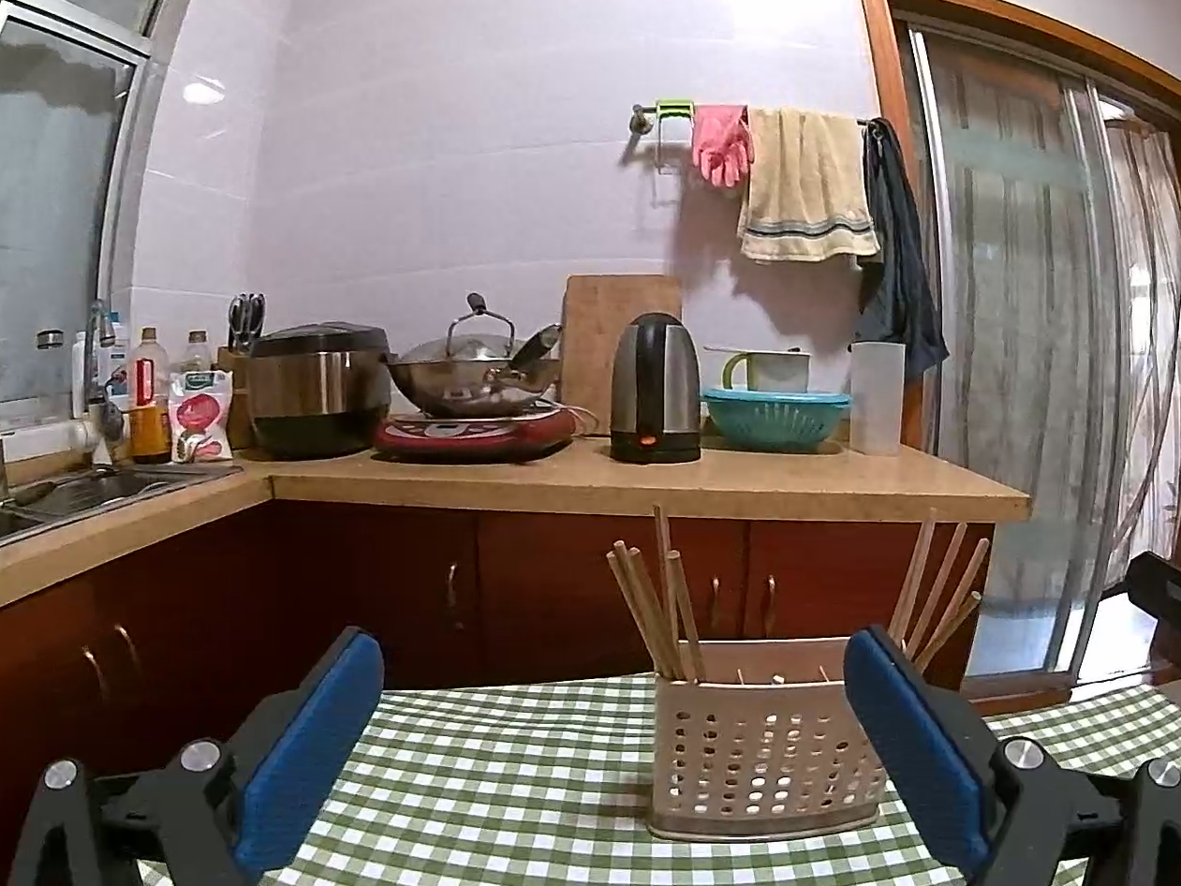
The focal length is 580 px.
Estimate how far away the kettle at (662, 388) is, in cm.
93.8
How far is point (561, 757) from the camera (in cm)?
47.6
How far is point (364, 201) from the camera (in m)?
1.28
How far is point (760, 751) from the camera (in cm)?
35.3
